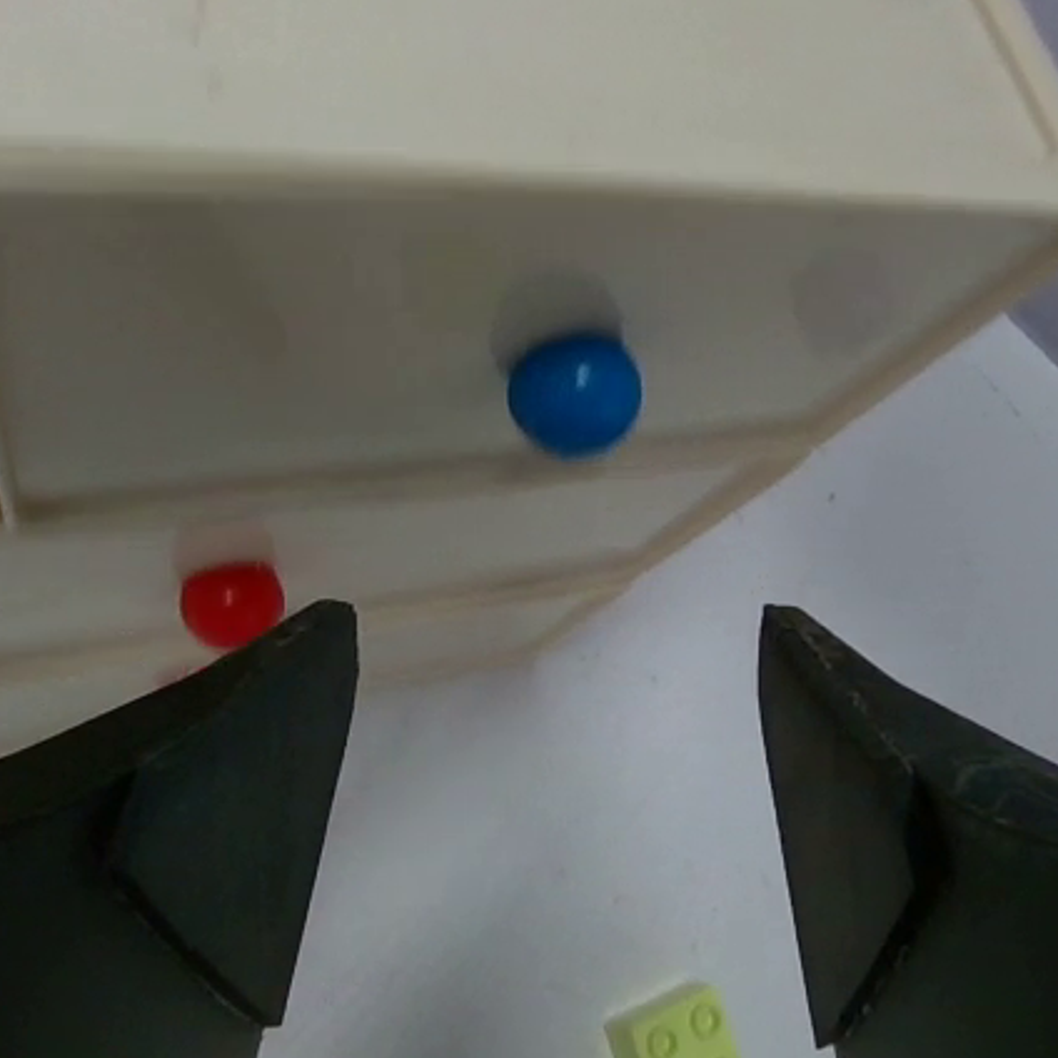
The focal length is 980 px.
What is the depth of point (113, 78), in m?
0.08
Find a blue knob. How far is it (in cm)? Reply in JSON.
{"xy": [575, 383], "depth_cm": 12.5}
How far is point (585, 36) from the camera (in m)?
0.11
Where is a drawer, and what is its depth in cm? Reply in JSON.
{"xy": [193, 338], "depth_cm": 10.6}
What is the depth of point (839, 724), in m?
0.10
